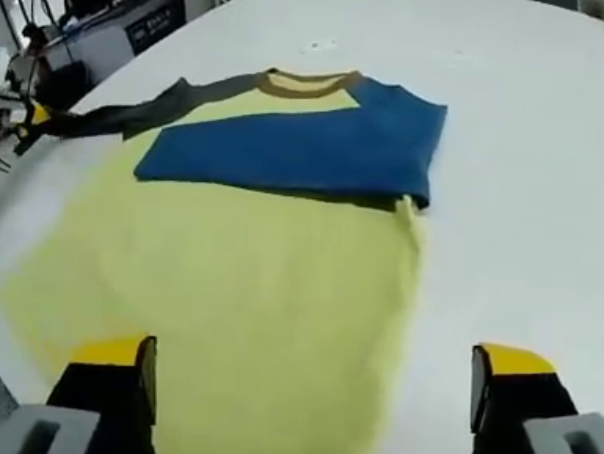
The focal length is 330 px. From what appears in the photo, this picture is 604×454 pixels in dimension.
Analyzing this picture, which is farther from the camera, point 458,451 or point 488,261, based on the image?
point 488,261

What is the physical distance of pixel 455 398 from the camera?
0.164 metres

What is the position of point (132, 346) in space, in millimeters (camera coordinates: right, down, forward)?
(-53, 39, 90)

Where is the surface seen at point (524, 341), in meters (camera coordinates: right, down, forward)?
(0.146, 0.081, 0.174)

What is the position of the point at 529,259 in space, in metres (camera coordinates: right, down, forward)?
(0.179, 0.031, 0.217)

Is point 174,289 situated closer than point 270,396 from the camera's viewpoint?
No

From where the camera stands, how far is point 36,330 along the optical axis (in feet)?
0.806

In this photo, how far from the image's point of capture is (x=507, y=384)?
7.4cm

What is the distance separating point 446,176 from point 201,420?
0.297 meters

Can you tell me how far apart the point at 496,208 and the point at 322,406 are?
219 millimetres

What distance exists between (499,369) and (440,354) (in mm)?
116

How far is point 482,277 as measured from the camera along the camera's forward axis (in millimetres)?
219

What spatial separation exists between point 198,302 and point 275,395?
0.331 feet

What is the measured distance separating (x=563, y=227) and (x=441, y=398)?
7.42 inches

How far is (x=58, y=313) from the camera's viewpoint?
0.260 meters

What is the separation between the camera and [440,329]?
20.0 cm

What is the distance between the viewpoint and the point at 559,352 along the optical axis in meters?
0.159

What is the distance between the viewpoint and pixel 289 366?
20.2 centimetres

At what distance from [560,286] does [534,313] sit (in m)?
0.036

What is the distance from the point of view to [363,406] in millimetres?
175
